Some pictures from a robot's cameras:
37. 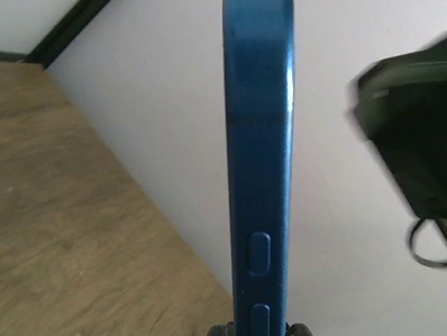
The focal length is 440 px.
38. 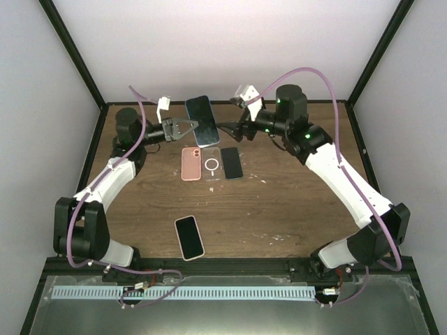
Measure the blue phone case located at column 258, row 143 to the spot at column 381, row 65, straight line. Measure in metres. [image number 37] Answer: 0.133
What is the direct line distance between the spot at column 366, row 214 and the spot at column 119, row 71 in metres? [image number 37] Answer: 0.520
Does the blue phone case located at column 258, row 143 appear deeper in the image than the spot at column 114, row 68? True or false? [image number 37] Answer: false
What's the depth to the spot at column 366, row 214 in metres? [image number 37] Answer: 0.766
